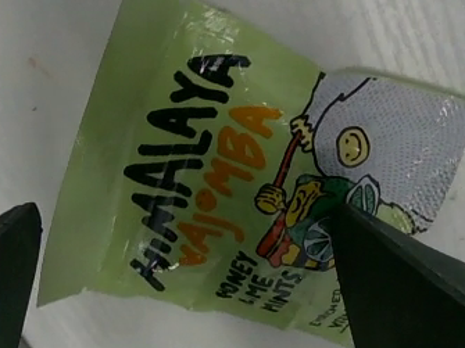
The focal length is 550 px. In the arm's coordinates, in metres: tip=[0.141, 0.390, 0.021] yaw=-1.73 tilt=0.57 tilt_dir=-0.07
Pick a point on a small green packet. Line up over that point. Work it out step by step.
Small green packet: at (217, 147)
Where the gripper would land: (185, 214)
Error right in the image ≈ 0.008 m
Error up in the image ≈ 0.021 m
Image right, in the arm's axes = (cos(yaw), sin(yaw)) = (cos(-1.73), sin(-1.73)) = (-0.159, -0.987)
Image up, in the arm's axes = (-sin(yaw), cos(yaw)) = (0.987, -0.159)
Move = error right × image right + error up × image up = 0.008 × (-0.159, -0.987) + 0.021 × (0.987, -0.159) = (0.019, -0.011) m
Target = tip + move = (0.141, 0.390) + (0.019, -0.011) = (0.160, 0.379) m
Distance to move = √(0.019² + (-0.011)²) = 0.022 m
Lined up before the move (within 0.02 m)? 0.022 ≥ 0.02, so no
